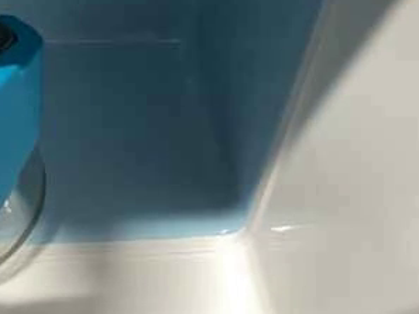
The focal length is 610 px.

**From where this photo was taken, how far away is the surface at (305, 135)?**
19.5 centimeters

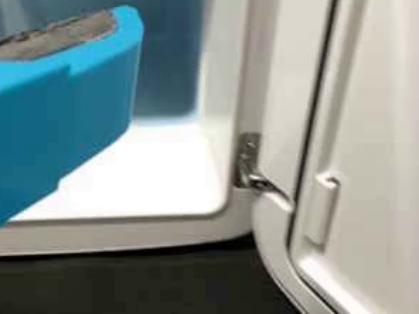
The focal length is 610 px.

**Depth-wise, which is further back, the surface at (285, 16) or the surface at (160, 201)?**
the surface at (160, 201)

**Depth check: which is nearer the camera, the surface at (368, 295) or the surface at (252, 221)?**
the surface at (368, 295)

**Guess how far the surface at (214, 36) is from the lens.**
33.8 centimeters

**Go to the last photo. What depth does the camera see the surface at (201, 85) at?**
38.1 centimeters

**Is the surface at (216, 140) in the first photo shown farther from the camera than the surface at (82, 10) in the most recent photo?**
no

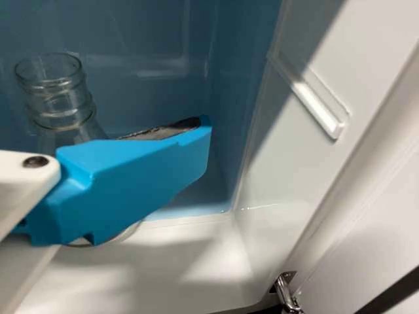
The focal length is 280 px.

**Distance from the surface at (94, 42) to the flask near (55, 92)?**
13.2 centimeters

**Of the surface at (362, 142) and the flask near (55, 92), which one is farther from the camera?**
the flask near (55, 92)

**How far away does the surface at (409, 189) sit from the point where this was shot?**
10.2 centimeters

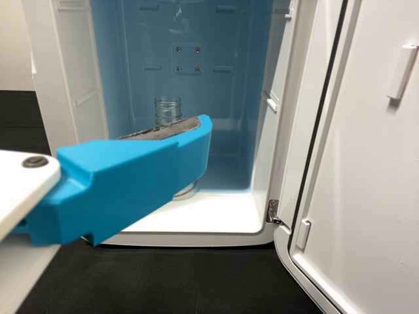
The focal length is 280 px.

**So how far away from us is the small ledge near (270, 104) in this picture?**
32.1 centimeters

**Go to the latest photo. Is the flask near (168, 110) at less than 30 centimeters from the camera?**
no

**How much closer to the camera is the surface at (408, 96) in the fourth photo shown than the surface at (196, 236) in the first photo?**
6.5 centimeters

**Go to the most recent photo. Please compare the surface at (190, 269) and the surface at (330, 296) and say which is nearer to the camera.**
the surface at (330, 296)

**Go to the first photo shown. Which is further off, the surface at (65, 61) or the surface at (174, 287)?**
the surface at (65, 61)

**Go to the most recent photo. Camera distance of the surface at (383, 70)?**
20.0 centimeters

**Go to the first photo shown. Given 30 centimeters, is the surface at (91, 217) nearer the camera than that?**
yes

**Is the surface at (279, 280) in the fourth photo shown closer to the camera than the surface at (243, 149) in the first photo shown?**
no

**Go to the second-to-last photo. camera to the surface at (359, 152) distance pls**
10.7 centimeters

